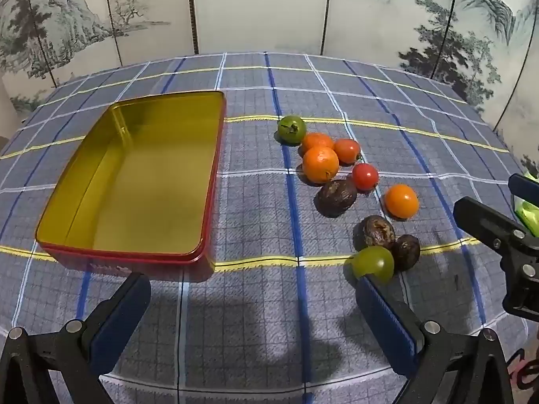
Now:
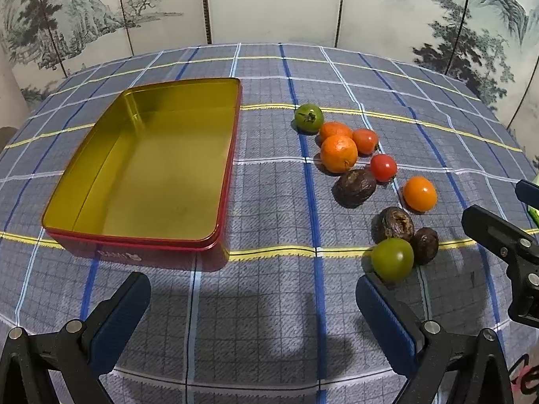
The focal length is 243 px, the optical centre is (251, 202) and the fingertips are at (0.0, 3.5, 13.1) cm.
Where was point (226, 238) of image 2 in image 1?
[211, 250]
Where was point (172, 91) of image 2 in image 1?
[158, 105]
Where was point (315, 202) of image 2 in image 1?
[297, 213]
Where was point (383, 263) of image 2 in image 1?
[364, 271]
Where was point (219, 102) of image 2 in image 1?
[204, 115]
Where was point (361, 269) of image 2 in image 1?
[343, 277]
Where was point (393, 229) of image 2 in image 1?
[374, 237]
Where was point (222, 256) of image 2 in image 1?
[208, 268]
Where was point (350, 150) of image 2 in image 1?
[331, 161]
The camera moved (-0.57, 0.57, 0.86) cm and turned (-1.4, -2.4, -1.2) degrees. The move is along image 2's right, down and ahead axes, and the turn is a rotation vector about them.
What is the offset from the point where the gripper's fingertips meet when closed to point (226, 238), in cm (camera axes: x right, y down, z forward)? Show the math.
Match in image 1: (211, 250)
Lens distortion: small
Corrected for the turn = (211, 250) rotated by (1.4, 2.4, 1.2) degrees = (221, 243)
Parallax in x = 221 - 226 = -5 px, too small to triangulate
Depth ≈ 18.5 cm
Right of the camera = (x - centre x) × depth / focal length = (226 - 251) × 18.5 / 243 = -1.9 cm
Down from the camera = (y - centre y) × depth / focal length = (238 - 202) × 18.5 / 243 = 2.7 cm
Offset = (right, down, depth) - fingertips = (-1.9, 2.7, 18.5) - (0.0, 3.5, 13.1) = (-1.9, -0.8, 5.4) cm
Between the fingers? no
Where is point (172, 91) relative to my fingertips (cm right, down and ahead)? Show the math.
Match in image 1: (158, 105)
Lens distortion: too large to triangulate
Depth ≈ 28.7 cm
Right of the camera ≈ -10.5 cm
Down from the camera ≈ -14.8 cm
Offset = (right, down, depth) - fingertips = (-10.5, -14.8, 28.7) - (0.0, 3.5, 13.1) = (-10.5, -18.3, 15.6) cm
Between the fingers? no
